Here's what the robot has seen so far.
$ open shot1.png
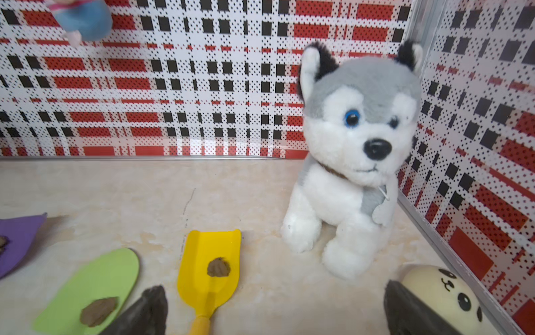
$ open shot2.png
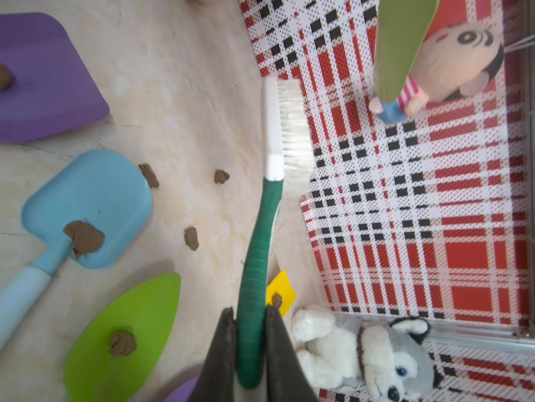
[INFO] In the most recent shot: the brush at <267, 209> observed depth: 0.109 meters.
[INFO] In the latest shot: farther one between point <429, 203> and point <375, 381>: Point <429, 203>.
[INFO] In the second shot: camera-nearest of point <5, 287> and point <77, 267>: Point <5, 287>.
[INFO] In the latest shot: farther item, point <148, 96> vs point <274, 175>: Point <148, 96>.
